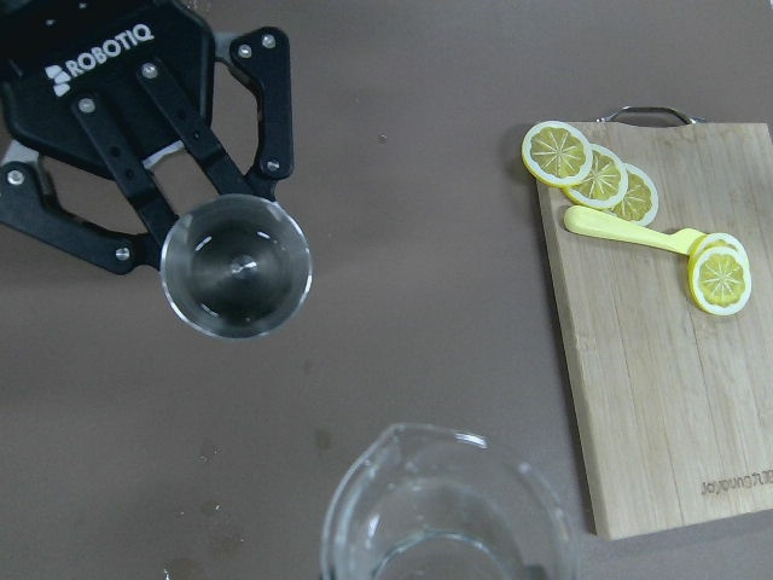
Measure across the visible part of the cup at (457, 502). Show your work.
Physical size ≈ 16.7 cm
Edge pixels: (331, 502), (557, 502)
Apparent size = 557 - 331 = 226 px
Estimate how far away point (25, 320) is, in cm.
36.3
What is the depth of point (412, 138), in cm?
45.3
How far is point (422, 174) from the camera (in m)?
0.45
